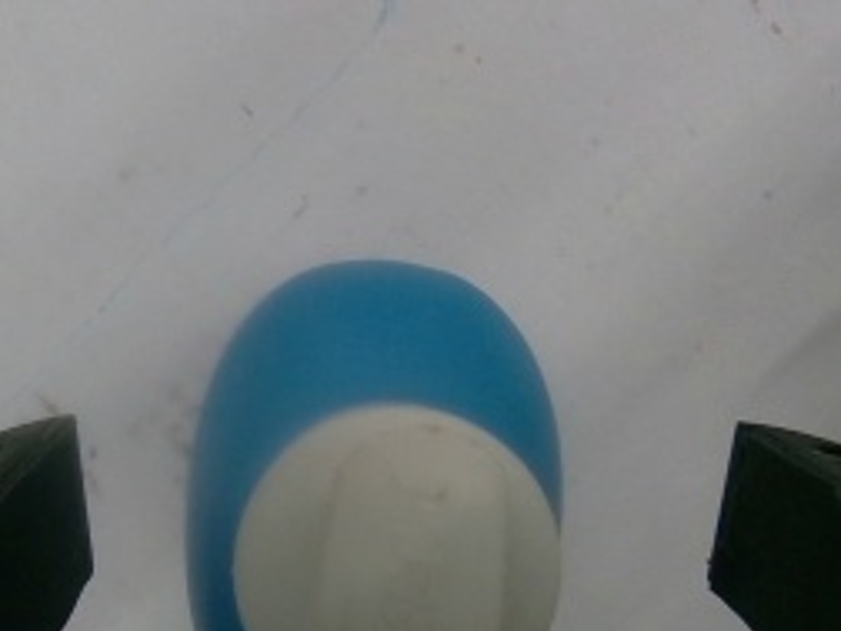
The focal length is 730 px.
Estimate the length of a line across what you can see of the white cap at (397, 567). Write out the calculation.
True size ≈ 3.1 cm
Edge pixels: (235, 567), (558, 567)
Size in pixels = 558 − 235 = 323 px
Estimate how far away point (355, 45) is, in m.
0.250
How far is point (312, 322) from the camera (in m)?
0.094
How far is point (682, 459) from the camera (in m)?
0.262
